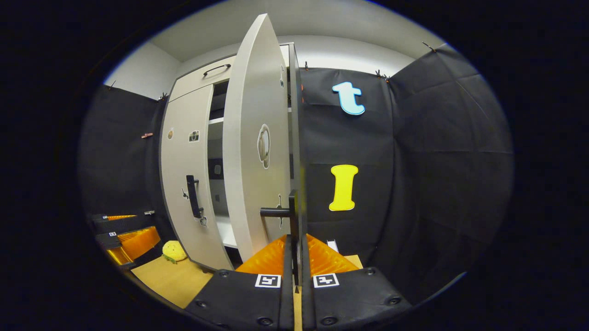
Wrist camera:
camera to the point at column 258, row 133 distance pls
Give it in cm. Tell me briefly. Around 6.4 cm.
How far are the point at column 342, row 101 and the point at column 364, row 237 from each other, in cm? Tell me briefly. I get 48.6 cm.
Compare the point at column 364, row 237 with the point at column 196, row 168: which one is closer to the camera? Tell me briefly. The point at column 196, row 168, I think.
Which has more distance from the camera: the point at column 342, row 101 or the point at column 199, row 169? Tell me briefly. The farther one is the point at column 342, row 101.
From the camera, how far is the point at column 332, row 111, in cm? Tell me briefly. Its depth is about 37.6 cm.
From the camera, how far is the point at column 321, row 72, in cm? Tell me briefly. Roughly 37.3 cm.
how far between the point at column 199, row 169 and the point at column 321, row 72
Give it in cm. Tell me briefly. It's about 46.2 cm.
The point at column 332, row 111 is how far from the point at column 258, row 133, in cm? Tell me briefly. roughly 37.4 cm
